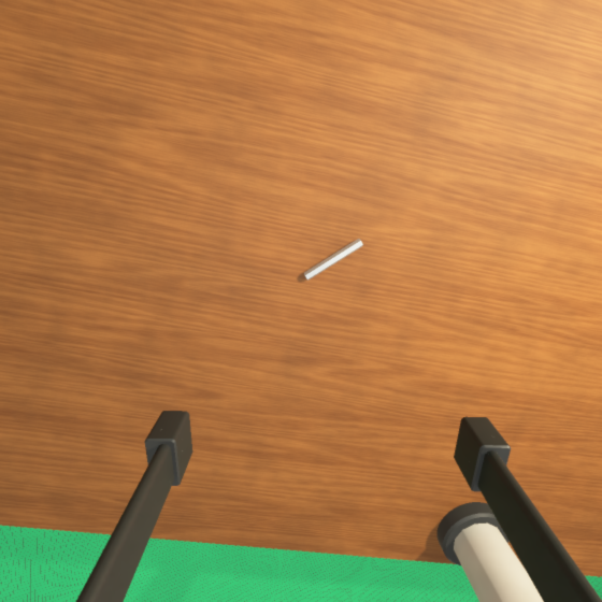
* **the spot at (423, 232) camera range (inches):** 14
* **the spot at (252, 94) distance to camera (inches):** 12
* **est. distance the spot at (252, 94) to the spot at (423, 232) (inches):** 8
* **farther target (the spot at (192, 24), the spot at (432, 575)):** spot at (432, 575)
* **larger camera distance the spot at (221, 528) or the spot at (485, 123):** spot at (221, 528)
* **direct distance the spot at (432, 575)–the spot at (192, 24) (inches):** 92
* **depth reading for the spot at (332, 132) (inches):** 13
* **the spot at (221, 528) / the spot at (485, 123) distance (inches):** 21
